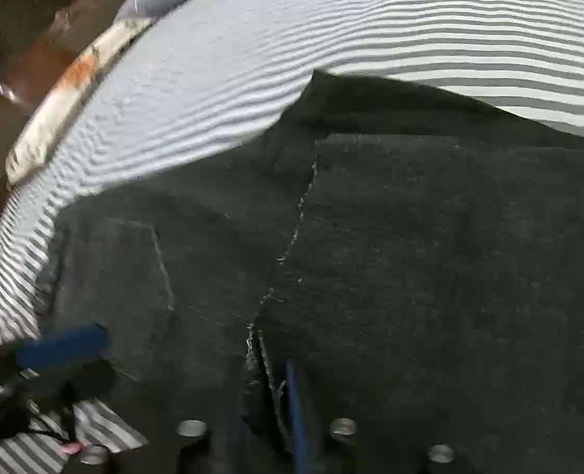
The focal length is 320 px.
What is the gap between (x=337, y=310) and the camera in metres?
0.140

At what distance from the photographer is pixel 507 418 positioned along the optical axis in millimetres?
88

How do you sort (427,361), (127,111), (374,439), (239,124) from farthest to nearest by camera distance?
(127,111) > (239,124) > (427,361) > (374,439)

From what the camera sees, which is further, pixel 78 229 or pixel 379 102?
pixel 78 229

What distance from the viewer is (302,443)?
0.226 ft

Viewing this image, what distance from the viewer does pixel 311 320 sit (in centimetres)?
14.3

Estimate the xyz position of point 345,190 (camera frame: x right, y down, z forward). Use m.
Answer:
(0.028, -0.025, 0.165)

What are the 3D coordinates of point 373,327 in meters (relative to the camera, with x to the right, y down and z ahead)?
(0.035, 0.038, 0.130)

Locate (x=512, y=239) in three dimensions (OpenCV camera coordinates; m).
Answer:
(0.096, -0.002, 0.117)

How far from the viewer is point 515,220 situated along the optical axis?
0.393 ft

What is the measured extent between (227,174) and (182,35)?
496mm

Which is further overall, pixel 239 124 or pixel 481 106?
pixel 239 124

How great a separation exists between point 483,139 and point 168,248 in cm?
20.8

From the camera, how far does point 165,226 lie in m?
0.225

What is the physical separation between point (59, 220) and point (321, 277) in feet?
1.083

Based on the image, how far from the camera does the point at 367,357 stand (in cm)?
12.4

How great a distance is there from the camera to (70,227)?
0.287m

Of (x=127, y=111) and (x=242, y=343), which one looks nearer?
(x=242, y=343)

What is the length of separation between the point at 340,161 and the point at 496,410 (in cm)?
14.3

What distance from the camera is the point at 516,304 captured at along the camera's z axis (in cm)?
10.6

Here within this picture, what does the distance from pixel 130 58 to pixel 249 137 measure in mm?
738

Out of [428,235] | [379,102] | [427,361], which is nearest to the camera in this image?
[427,361]

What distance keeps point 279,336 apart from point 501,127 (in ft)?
0.528
